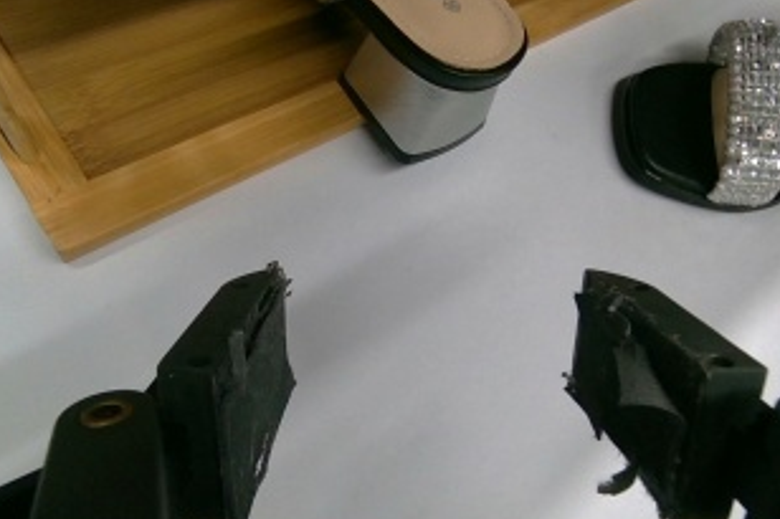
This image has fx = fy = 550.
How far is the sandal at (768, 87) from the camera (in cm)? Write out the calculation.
Actual size ≈ 9.3 cm
Edge pixels: (767, 21), (770, 203)
Size in the image = √((770 − 767)² + (203 − 21)²) = 182 px
Depth = focal length × actual size ÷ size in the image = 550 × 9.3 ÷ 182 = 28.1 cm
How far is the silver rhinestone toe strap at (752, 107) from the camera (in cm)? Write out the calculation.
Actual size ≈ 9.4 cm
Edge pixels: (751, 206), (754, 21)
Size in the image = √((754 − 751)² + (206 − 21)²) = 185 px
Depth = focal length × actual size ÷ size in the image = 550 × 9.4 ÷ 185 = 27.9 cm
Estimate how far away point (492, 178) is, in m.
0.254
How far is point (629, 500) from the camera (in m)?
0.219
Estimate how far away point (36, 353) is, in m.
0.176
